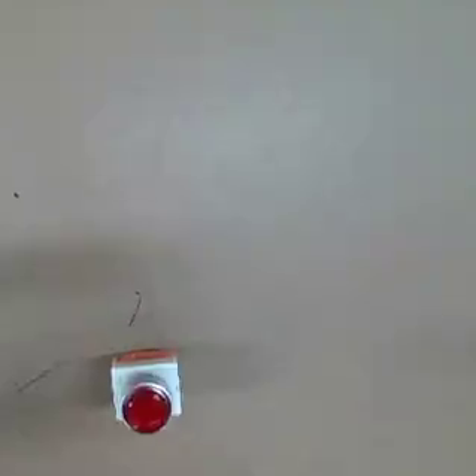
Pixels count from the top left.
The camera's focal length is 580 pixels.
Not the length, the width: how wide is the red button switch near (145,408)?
~2.4 centimetres
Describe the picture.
A small white object with a round, shiny red top and an orange-red edge sits on a plain greyish-beige surface with a few dark marks.
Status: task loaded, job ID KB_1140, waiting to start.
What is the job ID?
The job ID is KB_1140.
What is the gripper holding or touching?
No gripper is visible, and nothing is seen being held or touched.
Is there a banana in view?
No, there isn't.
